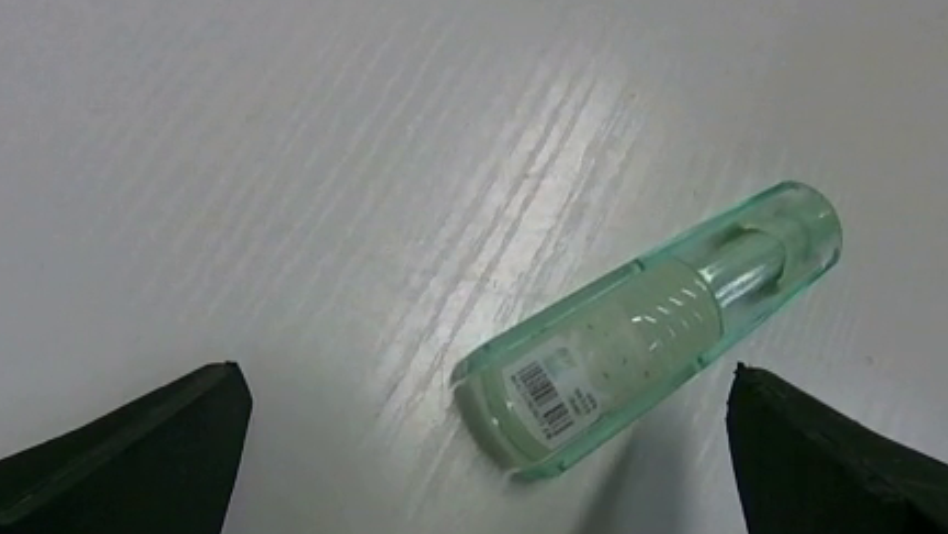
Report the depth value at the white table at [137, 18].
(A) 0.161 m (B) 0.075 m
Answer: A
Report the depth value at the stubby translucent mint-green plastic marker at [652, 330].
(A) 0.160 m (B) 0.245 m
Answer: A
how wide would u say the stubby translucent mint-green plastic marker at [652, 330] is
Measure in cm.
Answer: 2.5 cm
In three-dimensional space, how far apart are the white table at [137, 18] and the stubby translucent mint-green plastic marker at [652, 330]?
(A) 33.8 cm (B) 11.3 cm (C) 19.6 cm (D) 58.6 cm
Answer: B
